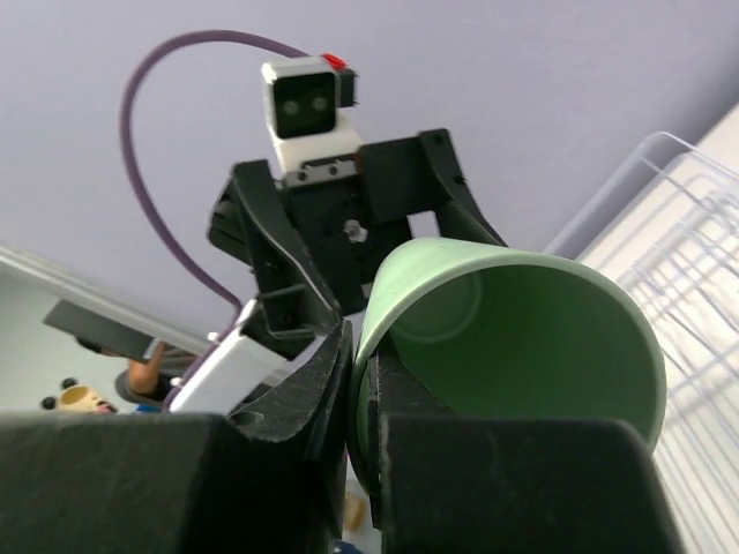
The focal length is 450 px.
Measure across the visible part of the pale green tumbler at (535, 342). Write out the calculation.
Physical size ≈ 8.1 cm
Edges: (358, 347), (656, 340)
Apparent size = √((656 − 358)² + (347 − 340)²) = 298 px
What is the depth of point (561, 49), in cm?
56.3
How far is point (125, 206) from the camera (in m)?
0.71
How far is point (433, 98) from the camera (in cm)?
60.3
